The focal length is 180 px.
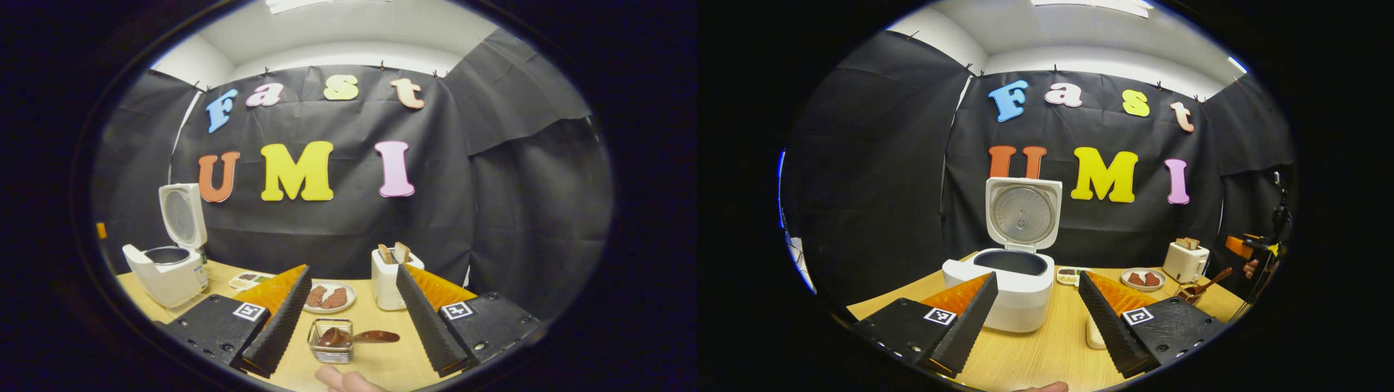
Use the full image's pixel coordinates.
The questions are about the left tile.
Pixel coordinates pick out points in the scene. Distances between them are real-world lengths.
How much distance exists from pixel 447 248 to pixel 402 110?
88.2 cm

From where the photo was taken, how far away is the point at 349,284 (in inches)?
23.38

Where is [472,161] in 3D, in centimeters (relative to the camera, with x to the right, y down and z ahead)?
(66.6, -24.0, 76.9)

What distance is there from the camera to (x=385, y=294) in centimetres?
38.9

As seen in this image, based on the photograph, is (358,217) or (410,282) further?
(358,217)

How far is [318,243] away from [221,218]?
0.564 meters

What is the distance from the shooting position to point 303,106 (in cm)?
81.5

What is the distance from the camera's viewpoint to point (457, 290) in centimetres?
8.6

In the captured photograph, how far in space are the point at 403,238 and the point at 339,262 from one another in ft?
1.076

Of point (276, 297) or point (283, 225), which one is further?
point (283, 225)

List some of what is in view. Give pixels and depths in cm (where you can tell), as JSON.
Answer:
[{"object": "wooden spoon", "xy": [353, 337]}, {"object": "wire chopstick holder", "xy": [331, 341]}, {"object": "cooker", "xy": [168, 269]}, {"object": "small divided dish", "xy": [249, 280], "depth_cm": 52.3}, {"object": "toaster", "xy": [388, 280], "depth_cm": 38.8}]

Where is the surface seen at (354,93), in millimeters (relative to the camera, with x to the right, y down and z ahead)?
(22, -701, 829)

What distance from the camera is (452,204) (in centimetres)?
78.6

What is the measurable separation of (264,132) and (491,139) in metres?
1.172

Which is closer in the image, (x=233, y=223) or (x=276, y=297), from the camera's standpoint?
(x=276, y=297)

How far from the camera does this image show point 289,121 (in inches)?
31.79

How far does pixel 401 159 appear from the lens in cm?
80.1

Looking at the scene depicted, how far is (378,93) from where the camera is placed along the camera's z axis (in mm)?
830
